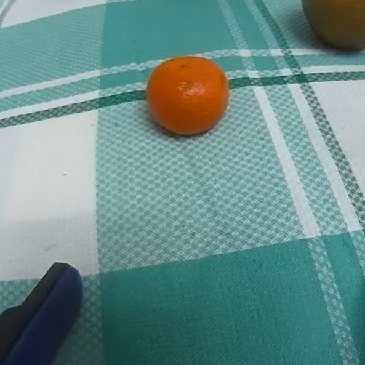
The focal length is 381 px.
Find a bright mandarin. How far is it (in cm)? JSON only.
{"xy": [187, 95], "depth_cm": 13.8}
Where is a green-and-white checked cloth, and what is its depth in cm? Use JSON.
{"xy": [222, 346], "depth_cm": 10.1}
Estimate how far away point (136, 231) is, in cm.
12.4
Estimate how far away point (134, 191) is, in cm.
13.4
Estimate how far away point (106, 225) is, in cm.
12.5
